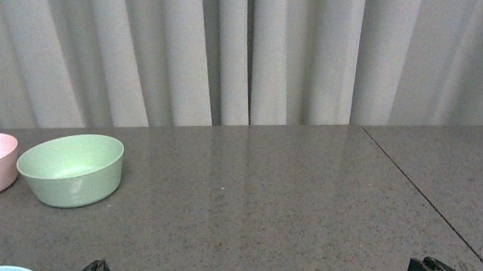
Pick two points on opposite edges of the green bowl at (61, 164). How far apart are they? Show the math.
True size ≈ 10.0 cm
Opposite edges: (27, 180), (121, 162)
Apparent size = √((121 − 27)² + (180 − 162)²) = 96 px
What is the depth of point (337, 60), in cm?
58.5
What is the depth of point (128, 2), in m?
0.56
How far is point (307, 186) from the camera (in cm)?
45.2
